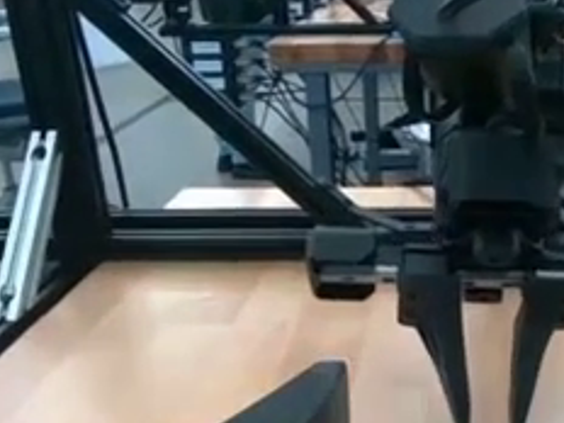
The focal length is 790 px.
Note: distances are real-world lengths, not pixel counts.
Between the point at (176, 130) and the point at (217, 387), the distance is 357.8 centimetres.
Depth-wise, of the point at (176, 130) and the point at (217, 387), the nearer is the point at (217, 387).
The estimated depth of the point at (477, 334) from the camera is 51.0 centimetres.
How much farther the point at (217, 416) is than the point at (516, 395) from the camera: 10.3 centimetres.
